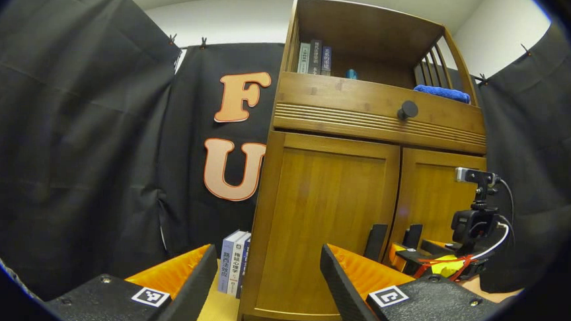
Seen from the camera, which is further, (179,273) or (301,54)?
(301,54)

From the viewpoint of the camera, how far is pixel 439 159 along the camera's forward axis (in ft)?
1.28

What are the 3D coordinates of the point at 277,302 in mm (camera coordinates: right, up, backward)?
(-9, -385, -394)

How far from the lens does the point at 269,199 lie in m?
0.41

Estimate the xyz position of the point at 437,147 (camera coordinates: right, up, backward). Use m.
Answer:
(0.354, 0.024, -0.398)

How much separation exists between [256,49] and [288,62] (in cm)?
77.8

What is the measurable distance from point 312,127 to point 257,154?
0.63 meters

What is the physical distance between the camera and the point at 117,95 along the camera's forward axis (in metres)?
0.62

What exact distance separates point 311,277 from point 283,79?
1.680ft

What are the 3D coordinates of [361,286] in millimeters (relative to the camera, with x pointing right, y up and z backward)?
(43, -81, -93)

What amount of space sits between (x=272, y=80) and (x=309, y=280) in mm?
1039

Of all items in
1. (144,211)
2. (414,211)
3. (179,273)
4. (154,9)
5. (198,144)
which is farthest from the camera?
(154,9)

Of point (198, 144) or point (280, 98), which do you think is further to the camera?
point (198, 144)

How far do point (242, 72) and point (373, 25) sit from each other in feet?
2.52

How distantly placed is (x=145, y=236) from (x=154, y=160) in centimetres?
43.9

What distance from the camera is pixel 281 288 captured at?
1.296ft

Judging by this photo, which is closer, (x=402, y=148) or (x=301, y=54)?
(x=402, y=148)

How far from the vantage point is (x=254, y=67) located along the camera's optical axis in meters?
1.09

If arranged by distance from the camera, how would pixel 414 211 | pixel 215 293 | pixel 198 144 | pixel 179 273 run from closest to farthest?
pixel 179 273, pixel 414 211, pixel 215 293, pixel 198 144

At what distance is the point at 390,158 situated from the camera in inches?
15.96

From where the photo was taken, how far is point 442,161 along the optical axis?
1.272 ft

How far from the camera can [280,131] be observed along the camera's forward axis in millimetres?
440

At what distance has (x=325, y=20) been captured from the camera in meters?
0.64
